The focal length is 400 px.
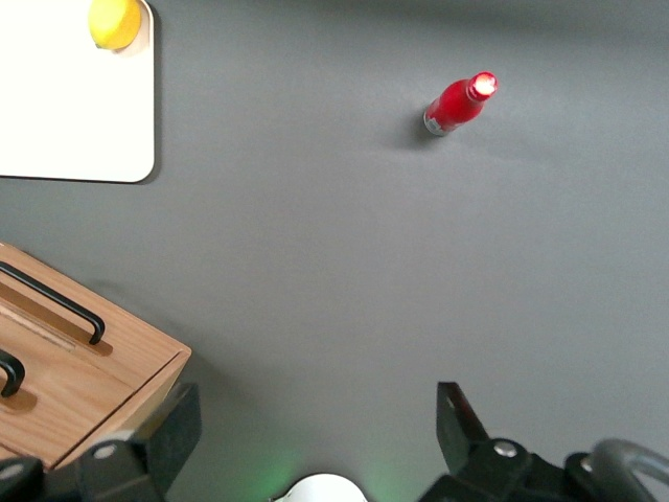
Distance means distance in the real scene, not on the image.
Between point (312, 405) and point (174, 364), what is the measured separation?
22.8 centimetres

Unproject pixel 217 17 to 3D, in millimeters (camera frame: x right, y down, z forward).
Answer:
(-173, -335, 570)

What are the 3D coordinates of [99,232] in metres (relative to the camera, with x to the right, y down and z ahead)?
(-0.363, -0.029, 0.606)

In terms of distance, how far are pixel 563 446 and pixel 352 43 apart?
736 mm

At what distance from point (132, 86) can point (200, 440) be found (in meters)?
0.56

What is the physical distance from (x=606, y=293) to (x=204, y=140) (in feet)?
2.21

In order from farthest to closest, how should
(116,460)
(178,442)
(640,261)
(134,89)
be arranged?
1. (640,261)
2. (134,89)
3. (178,442)
4. (116,460)

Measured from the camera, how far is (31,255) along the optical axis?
23.91 inches

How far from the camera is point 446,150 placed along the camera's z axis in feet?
1.98

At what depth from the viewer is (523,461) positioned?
0.09m

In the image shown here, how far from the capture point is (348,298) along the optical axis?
0.63 metres

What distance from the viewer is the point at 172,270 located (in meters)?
0.62

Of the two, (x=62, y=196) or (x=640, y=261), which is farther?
(x=640, y=261)

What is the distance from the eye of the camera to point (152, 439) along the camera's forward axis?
0.11 metres

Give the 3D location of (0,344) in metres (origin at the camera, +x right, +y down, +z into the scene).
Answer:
(-0.346, 0.095, 0.408)

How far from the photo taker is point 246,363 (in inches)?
25.25

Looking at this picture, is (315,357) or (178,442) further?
(315,357)

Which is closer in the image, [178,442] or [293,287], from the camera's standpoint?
[178,442]

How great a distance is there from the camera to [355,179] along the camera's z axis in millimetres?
606

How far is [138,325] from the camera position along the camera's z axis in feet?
1.96

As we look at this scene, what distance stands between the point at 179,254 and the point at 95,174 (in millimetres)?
169

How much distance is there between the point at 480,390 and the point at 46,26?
33.52 inches

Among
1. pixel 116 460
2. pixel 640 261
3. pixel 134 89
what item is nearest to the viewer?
pixel 116 460
